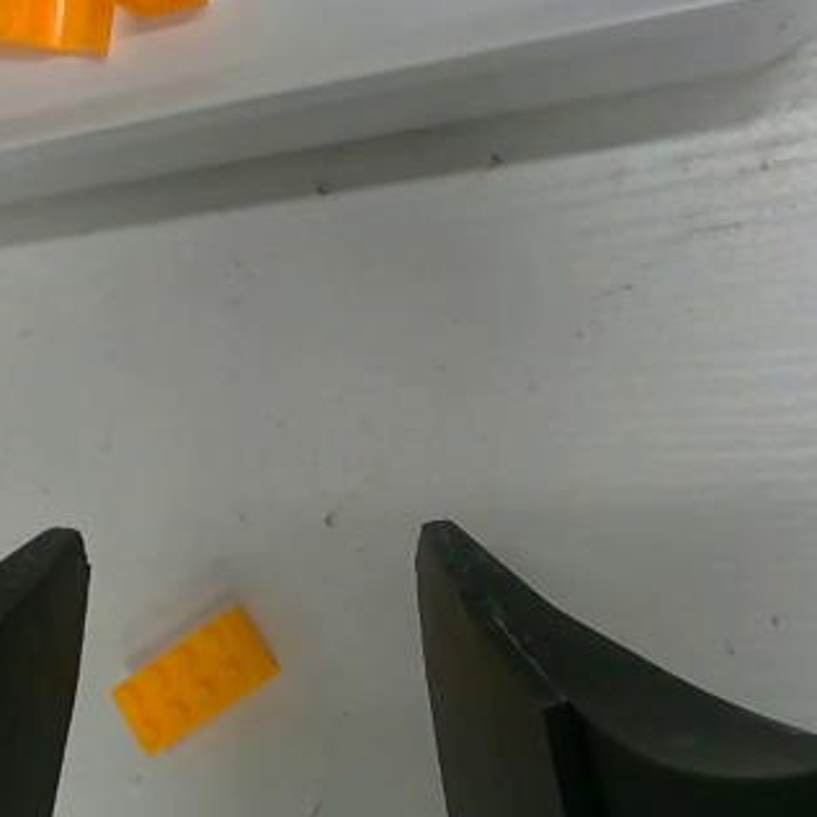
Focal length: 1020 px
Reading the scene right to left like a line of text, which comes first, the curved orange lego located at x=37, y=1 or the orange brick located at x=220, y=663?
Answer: the orange brick
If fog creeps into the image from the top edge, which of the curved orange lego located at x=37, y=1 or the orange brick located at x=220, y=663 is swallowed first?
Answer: the curved orange lego
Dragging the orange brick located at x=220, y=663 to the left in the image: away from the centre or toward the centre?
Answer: away from the centre
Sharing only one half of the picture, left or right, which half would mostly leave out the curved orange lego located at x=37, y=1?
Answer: right
